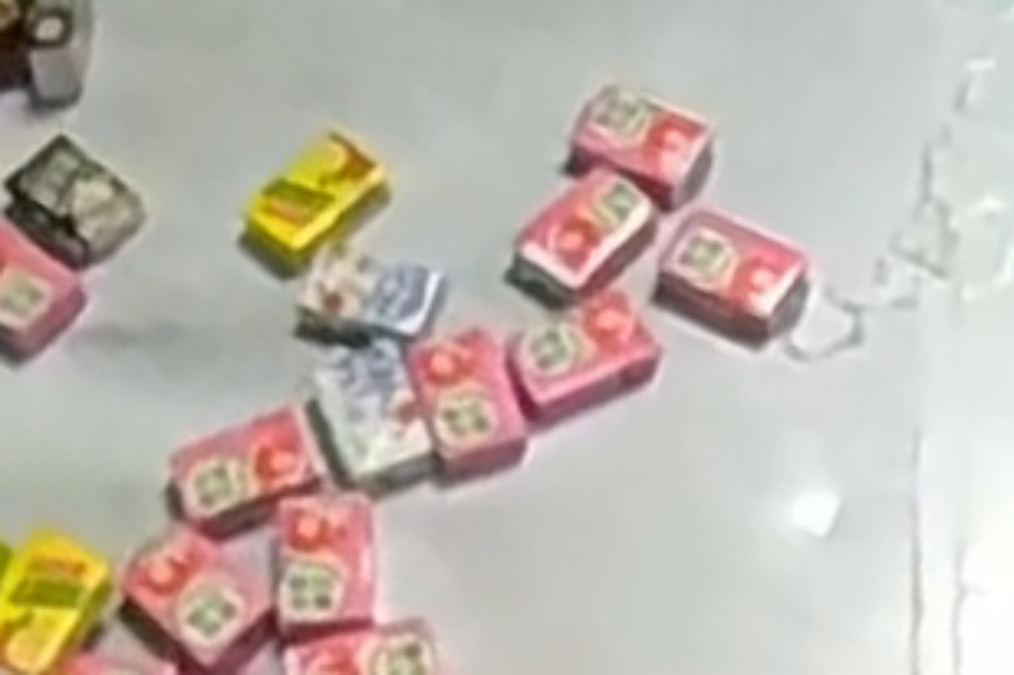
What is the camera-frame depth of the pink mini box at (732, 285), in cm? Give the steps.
Edges: (666, 242), (802, 311)
Real size across the line of sight ~ 2.9 cm
Apparent size = sqrt((802 - 666)**2 + (311 - 242)**2) = 153 px
Focal length ~ 2340 px
Distance from the camera = focal length * real size / apparent size = 2340 * 2.9 / 153 = 44.4 cm
